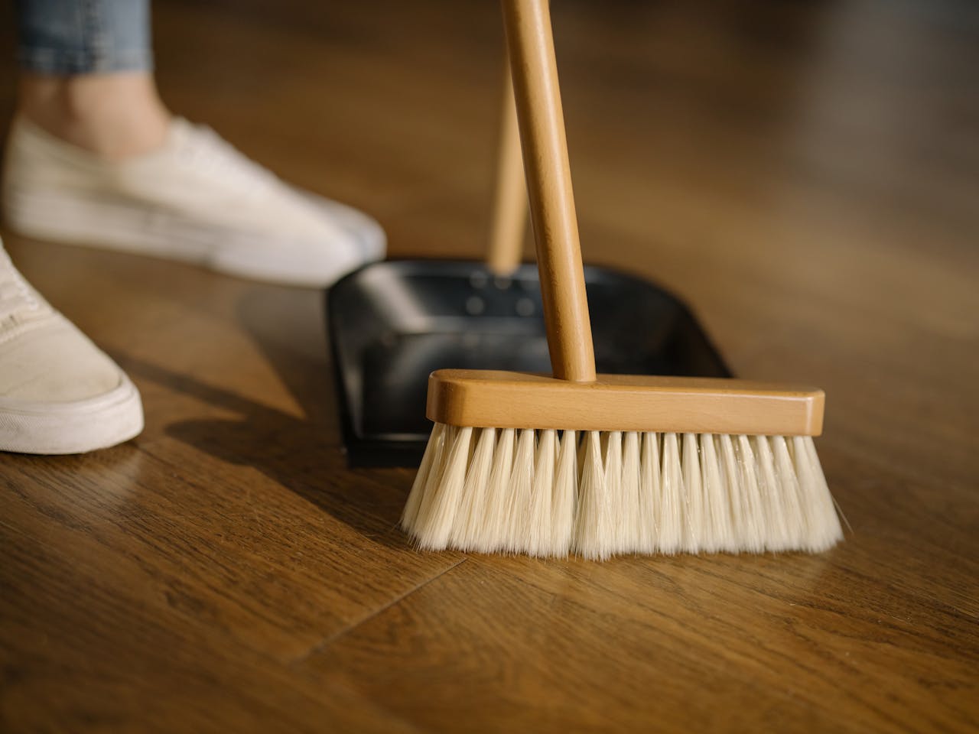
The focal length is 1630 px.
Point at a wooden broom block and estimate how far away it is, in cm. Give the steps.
Pixel: (622, 402)
Edge pixels: (429, 397), (820, 411)
Span in the image = √((820 - 429)² + (411 - 397)²) = 391 px
Real span ≈ 24.9 cm
Distance = focal length × real span / span in the image = 1630 × 24.9 / 391 = 103.8 cm
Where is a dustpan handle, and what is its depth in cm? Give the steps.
Pixel: (508, 193)
Edge pixels: (506, 275), (508, 63)
Span in the image = √((508 - 506)² + (275 - 63)²) = 212 px
Real span ≈ 17.6 cm
Distance = focal length × real span / span in the image = 1630 × 17.6 / 212 = 135.3 cm
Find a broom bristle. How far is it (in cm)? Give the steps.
Pixel: (617, 495)
Edge pixels: (413, 490), (832, 502)
Span in the image = √((832 - 413)² + (502 - 490)²) = 419 px
Real span ≈ 27.1 cm
Distance = focal length × real span / span in the image = 1630 × 27.1 / 419 = 105.4 cm
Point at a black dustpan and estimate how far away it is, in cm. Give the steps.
Pixel: (485, 325)
Edge pixels: (335, 357), (673, 296)
Span in the image = √((673 - 335)² + (357 - 296)²) = 343 px
Real span ≈ 28.5 cm
Distance = focal length × real span / span in the image = 1630 × 28.5 / 343 = 135.4 cm
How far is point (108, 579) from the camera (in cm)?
100.0
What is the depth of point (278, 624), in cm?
98.3
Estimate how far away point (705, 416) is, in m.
1.045
